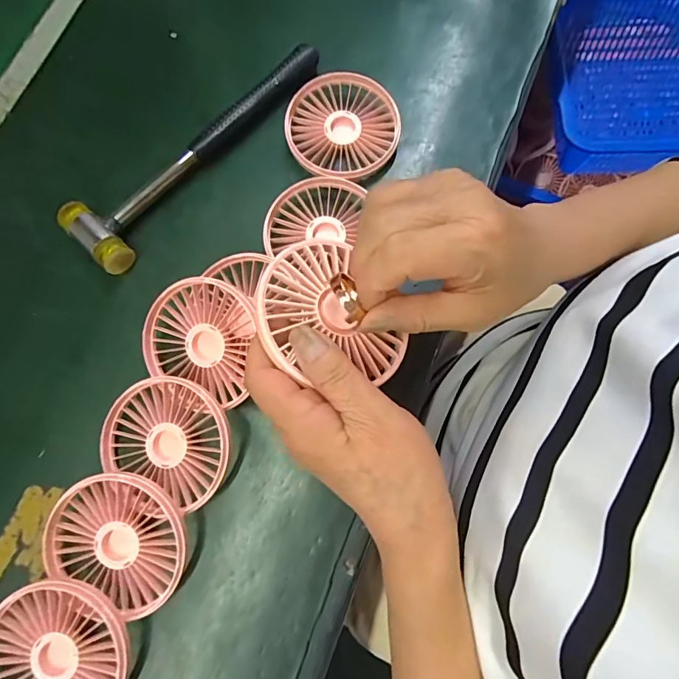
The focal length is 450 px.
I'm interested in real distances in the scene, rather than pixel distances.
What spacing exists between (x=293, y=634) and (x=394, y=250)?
241 millimetres

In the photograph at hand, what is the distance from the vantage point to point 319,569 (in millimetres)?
285

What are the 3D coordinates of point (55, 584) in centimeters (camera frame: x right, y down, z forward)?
(-16.8, 14.6, 26.6)

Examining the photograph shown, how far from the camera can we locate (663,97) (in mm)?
724

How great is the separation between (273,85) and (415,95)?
4.57 inches

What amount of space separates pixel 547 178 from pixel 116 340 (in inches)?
28.52

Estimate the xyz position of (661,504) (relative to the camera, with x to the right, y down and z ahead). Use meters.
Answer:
(0.118, 0.060, 0.164)

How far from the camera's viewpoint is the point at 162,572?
0.910 ft

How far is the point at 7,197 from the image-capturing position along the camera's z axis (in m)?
0.361

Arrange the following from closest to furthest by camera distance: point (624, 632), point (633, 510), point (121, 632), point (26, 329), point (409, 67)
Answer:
point (624, 632) < point (633, 510) < point (121, 632) < point (26, 329) < point (409, 67)

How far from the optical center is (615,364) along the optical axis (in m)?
0.209

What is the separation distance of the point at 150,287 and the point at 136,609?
0.215 meters

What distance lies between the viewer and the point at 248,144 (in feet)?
1.157

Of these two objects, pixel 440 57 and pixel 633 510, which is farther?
pixel 440 57

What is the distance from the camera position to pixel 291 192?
337 millimetres

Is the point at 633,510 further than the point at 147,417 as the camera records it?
No

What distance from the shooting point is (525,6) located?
0.386 m

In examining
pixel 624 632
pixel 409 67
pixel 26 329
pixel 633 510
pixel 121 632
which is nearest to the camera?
pixel 624 632

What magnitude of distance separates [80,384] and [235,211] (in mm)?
171

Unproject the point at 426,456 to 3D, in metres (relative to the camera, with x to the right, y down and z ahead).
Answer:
(0.039, 0.052, 0.201)

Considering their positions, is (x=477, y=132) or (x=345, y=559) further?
(x=477, y=132)

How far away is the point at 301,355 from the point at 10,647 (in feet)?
0.843

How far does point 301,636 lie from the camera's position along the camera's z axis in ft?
0.907
